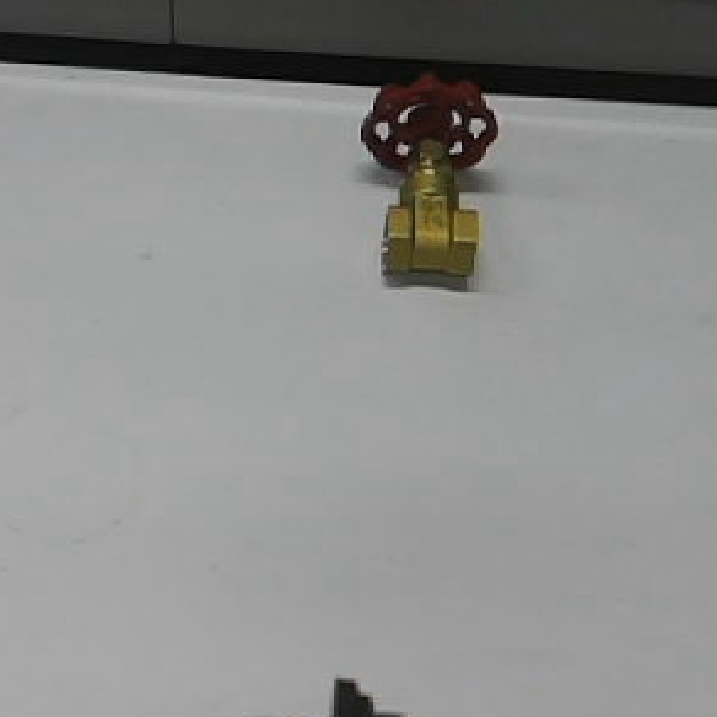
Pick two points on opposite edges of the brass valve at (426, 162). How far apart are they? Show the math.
Actual size ≈ 7.7 cm
Edge pixels: (423, 272), (430, 73)
Size in the image = √((430 − 423)² + (272 − 73)²) = 199 px
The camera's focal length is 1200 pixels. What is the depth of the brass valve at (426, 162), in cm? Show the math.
Distance from the camera = focal length × actual size ÷ size in the image = 1200 × 7.7 ÷ 199 = 46.4 cm
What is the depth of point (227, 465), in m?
0.403
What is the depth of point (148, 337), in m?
0.437
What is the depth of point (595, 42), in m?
0.538
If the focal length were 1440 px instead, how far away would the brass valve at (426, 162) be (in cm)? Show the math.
Distance from the camera = focal length × actual size ÷ size in the image = 1440 × 7.7 ÷ 199 = 55.7 cm
